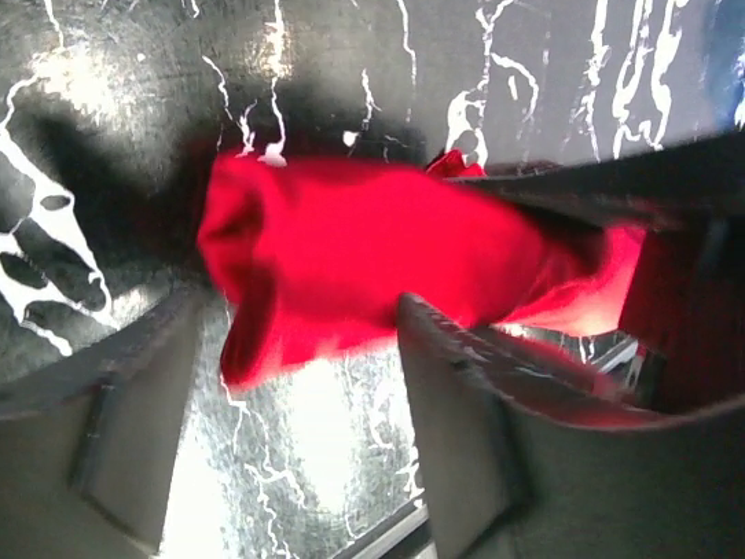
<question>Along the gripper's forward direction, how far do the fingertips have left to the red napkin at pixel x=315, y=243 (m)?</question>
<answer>0.007 meters.</answer>
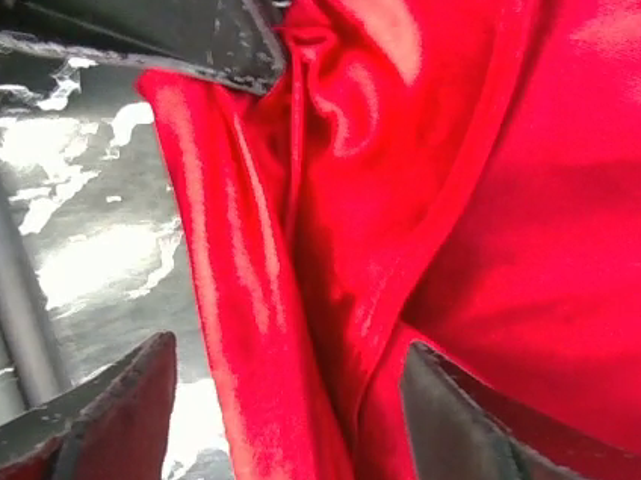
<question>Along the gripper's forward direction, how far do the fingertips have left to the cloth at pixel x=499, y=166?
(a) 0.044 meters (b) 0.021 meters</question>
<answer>a</answer>
